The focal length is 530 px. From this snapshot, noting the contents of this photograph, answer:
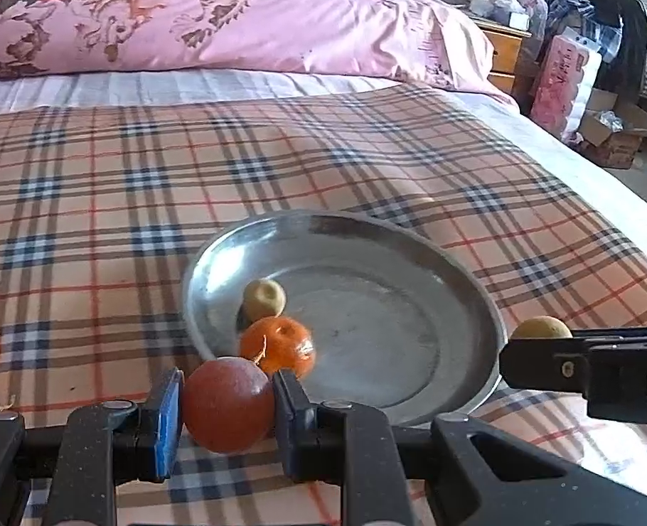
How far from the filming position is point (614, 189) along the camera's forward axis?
2.545 feet

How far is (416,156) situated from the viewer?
56.1 cm

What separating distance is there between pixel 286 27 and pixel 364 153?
46.8 centimetres

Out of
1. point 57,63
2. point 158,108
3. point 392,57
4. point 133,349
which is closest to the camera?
point 133,349

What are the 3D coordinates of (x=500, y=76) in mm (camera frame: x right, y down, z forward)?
(810, -812, 2170)

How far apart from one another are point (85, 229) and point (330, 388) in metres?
0.23

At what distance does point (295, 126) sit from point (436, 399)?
37.4 centimetres

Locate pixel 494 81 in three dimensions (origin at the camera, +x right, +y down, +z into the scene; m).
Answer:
(0.778, -0.786, 2.168)

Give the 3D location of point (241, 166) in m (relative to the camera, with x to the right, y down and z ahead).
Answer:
(-0.078, -0.093, 0.499)

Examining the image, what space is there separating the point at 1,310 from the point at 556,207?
1.620 ft

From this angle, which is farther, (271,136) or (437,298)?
(271,136)

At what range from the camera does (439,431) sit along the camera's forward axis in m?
0.09

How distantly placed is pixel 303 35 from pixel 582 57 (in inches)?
71.17

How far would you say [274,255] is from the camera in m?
0.39

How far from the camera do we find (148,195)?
1.438ft

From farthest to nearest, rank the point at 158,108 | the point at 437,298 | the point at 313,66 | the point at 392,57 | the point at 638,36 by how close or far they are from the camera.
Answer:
1. the point at 638,36
2. the point at 392,57
3. the point at 313,66
4. the point at 158,108
5. the point at 437,298

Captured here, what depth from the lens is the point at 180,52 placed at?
784 millimetres

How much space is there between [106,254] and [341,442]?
0.31 m

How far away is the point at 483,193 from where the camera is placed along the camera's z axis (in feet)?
1.62

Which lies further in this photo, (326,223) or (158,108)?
(158,108)

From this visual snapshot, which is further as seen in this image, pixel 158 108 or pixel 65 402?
pixel 158 108

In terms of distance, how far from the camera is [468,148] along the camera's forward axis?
58.4cm

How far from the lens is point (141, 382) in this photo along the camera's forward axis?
0.28 m
